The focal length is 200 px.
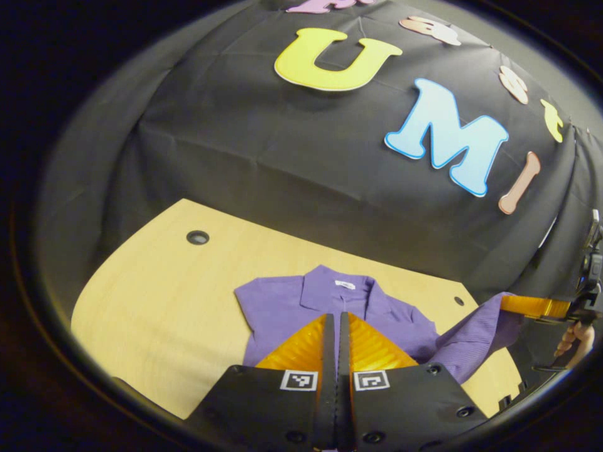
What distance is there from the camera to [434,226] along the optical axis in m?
0.562

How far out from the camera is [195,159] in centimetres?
57.1

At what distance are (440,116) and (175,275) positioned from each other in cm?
80.9

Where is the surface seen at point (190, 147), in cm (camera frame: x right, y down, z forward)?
(-39.0, -29.6, 55.5)

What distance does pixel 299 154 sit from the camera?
1.728 ft

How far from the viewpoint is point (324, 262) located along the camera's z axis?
562mm

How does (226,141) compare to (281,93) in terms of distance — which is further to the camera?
(226,141)

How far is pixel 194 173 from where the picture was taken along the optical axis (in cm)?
59.2

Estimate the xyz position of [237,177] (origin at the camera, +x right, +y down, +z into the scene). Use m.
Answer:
(-0.199, -0.164, 0.579)

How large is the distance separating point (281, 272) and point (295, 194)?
0.255 meters

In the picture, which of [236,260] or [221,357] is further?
[236,260]

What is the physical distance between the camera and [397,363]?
0.067 meters

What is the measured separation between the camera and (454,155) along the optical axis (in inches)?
17.26

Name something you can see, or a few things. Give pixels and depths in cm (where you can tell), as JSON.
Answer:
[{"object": "purple garment", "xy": [287, 302], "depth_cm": 39.3}, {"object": "wooden table", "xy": [149, 294]}]

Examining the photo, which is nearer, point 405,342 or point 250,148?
point 405,342

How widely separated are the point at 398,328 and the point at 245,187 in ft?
1.992

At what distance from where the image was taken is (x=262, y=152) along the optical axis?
21.09 inches

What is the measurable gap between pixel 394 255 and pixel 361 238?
0.498 feet
